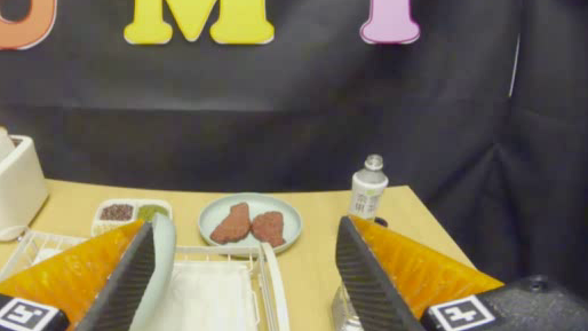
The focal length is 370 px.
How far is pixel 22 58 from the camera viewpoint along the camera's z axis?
2.143 ft

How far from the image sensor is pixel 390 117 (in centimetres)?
92.1

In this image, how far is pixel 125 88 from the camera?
0.753 metres

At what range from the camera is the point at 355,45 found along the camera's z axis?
808mm

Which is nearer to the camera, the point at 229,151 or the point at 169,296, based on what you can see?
the point at 169,296

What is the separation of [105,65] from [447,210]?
108.1 cm

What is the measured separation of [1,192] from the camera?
0.487 meters

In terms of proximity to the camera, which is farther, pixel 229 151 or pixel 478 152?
pixel 478 152

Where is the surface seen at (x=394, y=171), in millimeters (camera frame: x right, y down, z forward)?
(277, 28, 1006)

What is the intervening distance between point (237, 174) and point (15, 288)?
33.04 inches

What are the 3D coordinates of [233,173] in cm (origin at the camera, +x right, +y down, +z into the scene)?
(-14.7, 2.5, 91.3)

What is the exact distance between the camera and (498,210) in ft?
3.308

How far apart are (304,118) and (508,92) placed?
2.063 ft

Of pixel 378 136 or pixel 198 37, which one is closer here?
pixel 198 37

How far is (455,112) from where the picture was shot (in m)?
0.949

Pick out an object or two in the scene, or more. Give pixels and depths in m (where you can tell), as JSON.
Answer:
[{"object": "white dish rack", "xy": [273, 312]}, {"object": "small food tray", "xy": [128, 214]}, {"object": "pale green plate", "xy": [165, 267]}, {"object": "small metal basket", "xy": [348, 322], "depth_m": 0.440}, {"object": "small bottle", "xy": [367, 188], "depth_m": 0.600}]

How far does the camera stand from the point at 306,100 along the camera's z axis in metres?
0.853

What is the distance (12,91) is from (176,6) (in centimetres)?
48.1
